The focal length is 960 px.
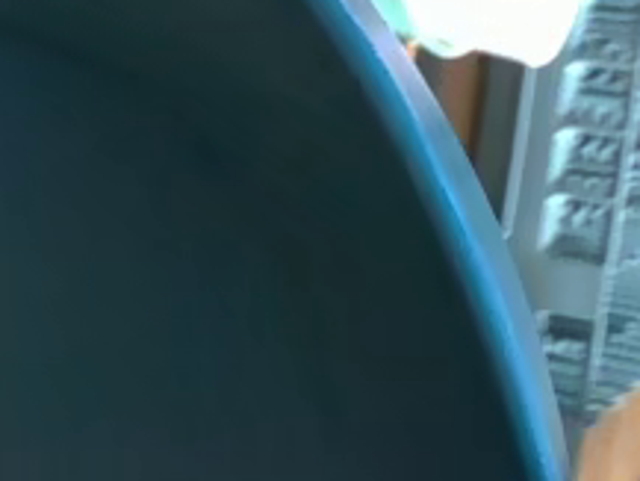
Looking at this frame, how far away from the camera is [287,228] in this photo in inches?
4.43

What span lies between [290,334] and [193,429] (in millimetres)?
21

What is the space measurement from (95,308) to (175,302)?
0.012 meters

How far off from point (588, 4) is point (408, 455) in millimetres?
477

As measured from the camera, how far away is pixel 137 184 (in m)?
0.122

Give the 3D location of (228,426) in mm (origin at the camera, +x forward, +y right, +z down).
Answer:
(126, -10, 23)

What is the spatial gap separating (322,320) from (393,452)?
0.057 ft

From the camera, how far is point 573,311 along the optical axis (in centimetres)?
55.1

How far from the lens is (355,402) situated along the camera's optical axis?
11.4cm

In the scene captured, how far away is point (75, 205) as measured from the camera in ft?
0.417

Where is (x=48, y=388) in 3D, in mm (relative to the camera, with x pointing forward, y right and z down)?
(136, -34, 19)

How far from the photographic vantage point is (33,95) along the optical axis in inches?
4.95

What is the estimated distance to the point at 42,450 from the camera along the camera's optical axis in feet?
0.456

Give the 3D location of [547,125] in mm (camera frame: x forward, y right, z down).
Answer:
(550, 133, -68)

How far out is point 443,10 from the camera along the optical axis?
0.408 metres

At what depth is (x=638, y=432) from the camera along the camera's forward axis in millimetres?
980
